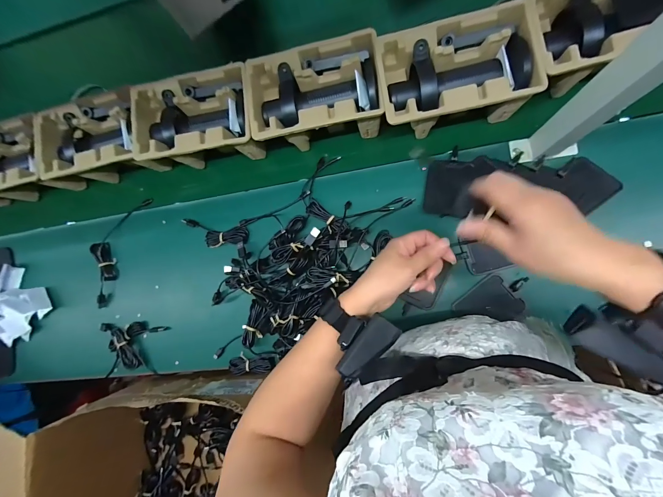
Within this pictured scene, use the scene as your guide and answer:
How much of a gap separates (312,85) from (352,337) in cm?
42.5

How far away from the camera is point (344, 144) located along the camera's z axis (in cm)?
59.8

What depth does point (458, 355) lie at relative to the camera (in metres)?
0.314

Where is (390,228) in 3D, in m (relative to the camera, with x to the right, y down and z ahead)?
(0.109, -0.037, 0.547)

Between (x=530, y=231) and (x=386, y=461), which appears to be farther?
(x=530, y=231)

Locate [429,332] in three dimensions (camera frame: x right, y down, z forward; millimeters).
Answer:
(124, 106, 372)

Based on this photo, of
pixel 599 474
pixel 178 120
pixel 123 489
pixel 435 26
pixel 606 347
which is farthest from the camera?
pixel 123 489

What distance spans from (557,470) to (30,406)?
50.32 inches

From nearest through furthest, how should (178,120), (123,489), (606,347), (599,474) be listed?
1. (599,474)
2. (606,347)
3. (178,120)
4. (123,489)

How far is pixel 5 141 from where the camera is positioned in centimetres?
63.2

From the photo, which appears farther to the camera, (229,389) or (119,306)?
(119,306)

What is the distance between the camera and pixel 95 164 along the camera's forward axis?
580mm

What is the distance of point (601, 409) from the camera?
0.164m

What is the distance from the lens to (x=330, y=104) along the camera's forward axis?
0.478m

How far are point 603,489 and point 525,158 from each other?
19.61 inches

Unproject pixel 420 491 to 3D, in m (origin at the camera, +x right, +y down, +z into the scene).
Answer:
(0.045, 0.123, 0.149)

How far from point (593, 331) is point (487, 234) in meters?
0.107

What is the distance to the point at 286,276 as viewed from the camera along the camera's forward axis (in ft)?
1.783

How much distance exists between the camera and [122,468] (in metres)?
0.584

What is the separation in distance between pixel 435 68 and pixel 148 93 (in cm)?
50.4

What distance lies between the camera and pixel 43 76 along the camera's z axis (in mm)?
1078

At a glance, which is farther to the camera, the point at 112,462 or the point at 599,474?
the point at 112,462

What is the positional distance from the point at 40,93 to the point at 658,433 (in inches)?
68.36
